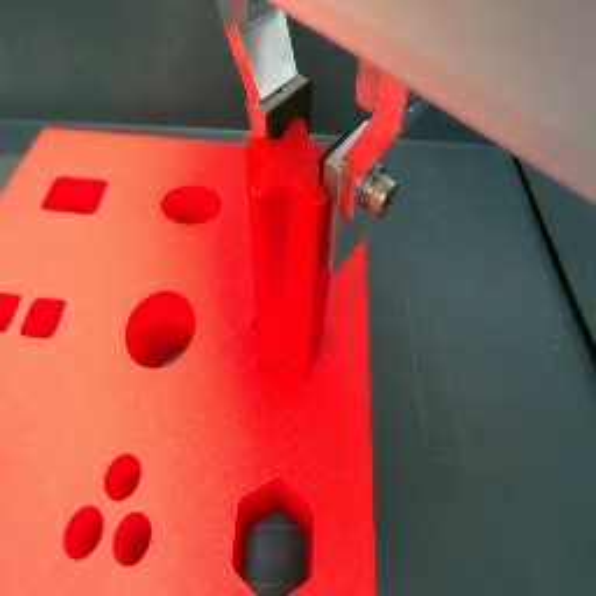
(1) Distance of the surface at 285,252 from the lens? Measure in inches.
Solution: Somewhere near 5.4 inches.
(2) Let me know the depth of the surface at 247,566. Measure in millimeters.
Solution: 185 millimeters from the camera.
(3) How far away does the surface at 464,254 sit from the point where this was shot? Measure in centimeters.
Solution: Somewhere near 28.8 centimeters.
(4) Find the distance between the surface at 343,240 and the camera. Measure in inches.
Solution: The depth is 5.2 inches.
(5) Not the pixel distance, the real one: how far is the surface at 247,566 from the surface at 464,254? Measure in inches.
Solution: I'd say 9.0 inches.
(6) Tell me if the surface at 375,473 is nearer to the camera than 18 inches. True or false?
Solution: True
